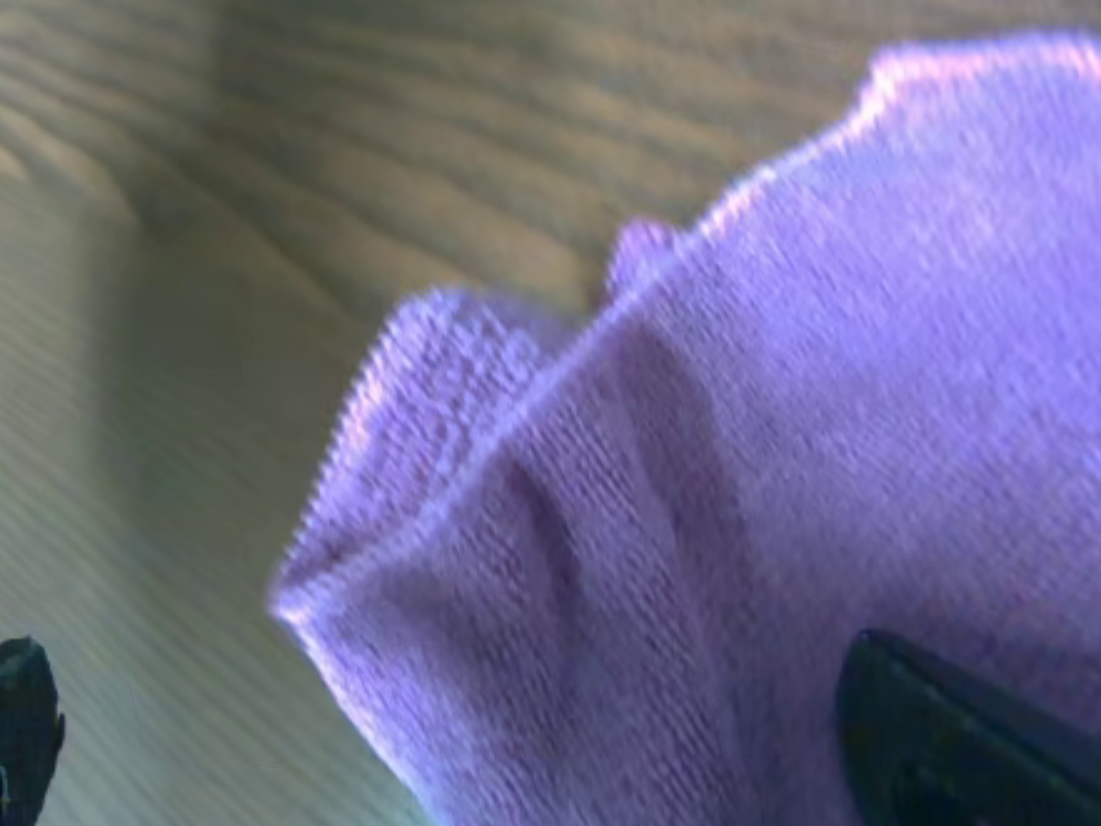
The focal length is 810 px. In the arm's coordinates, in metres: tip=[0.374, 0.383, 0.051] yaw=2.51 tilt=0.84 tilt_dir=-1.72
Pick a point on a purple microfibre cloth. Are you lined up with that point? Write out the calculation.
Purple microfibre cloth: pixel (902, 505)
Spot straight below the gripper: (579, 684)
Error right in the image ≈ 0.054 m
Error up in the image ≈ 0.026 m
Image right, in the arm's axes = (cos(yaw), sin(yaw)) = (cos(2.51), sin(2.51)) = (-0.807, 0.590)
Image up, in the arm's axes = (-sin(yaw), cos(yaw)) = (-0.590, -0.807)
Move = error right * image right + error up * image up = 0.054 * (-0.807, 0.590) + 0.026 * (-0.590, -0.807) = (-0.059, 0.011) m
Target = tip + move = (0.374, 0.383) + (-0.059, 0.011) = (0.315, 0.394) m
Distance to move = sqrt((-0.059)^2 + 0.011^2) = 0.060 m
Lined up (within 0.02 m)? 0.060 >= 0.02, so no
